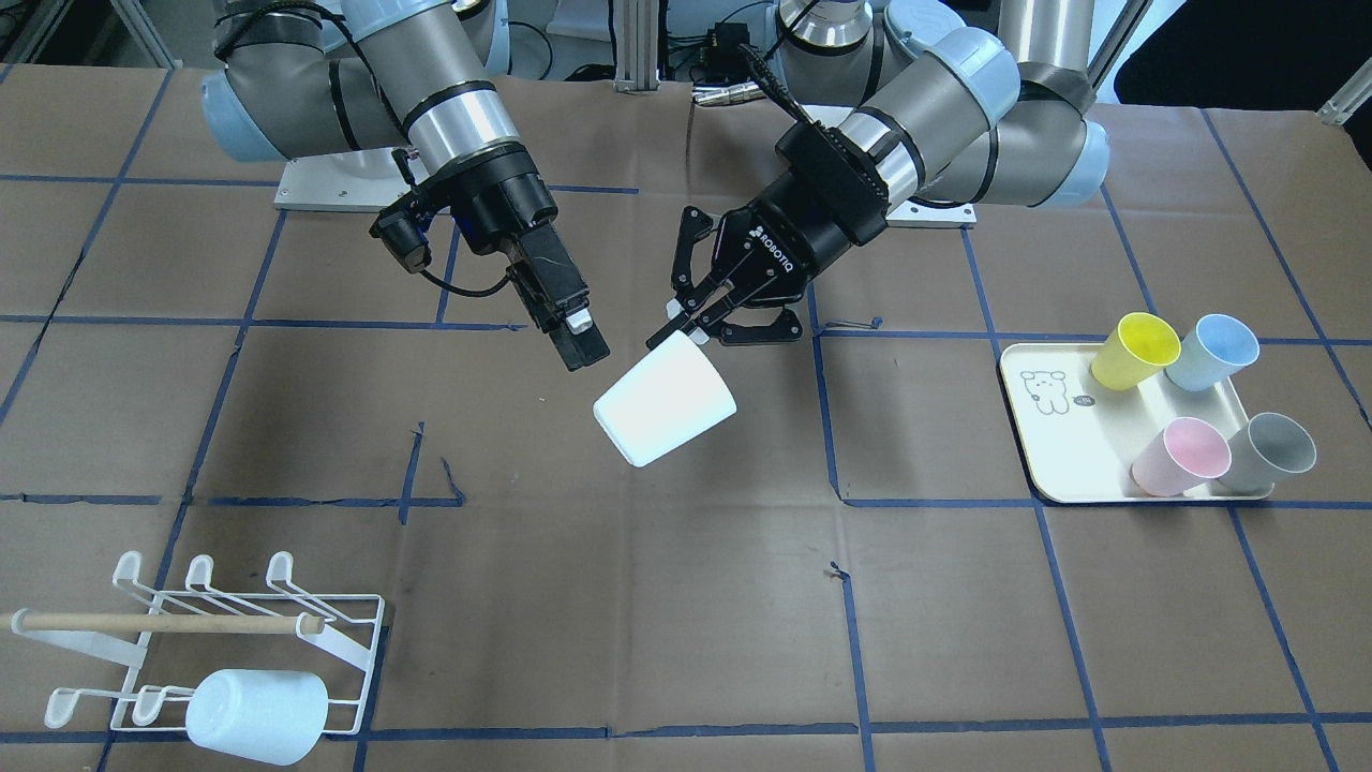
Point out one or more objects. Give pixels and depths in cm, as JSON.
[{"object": "aluminium frame post", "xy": [636, 21], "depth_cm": 109.0}, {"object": "white wire cup rack", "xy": [187, 639], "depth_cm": 75.6}, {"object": "yellow cup", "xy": [1139, 346], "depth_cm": 93.7}, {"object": "grey cup", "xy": [1269, 447], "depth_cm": 88.0}, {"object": "cream plastic tray", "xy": [1080, 440], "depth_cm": 92.0}, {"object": "pink cup", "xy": [1190, 453], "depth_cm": 87.4}]
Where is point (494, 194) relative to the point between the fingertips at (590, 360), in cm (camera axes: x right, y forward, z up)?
-6.2, -5.2, 11.8
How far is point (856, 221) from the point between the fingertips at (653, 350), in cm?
17.1
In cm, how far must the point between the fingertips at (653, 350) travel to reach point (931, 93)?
26.9
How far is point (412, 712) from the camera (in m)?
0.733
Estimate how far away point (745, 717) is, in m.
0.745
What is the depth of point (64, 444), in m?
0.862
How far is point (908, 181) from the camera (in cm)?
53.8
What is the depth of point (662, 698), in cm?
75.1
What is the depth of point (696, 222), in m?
0.542
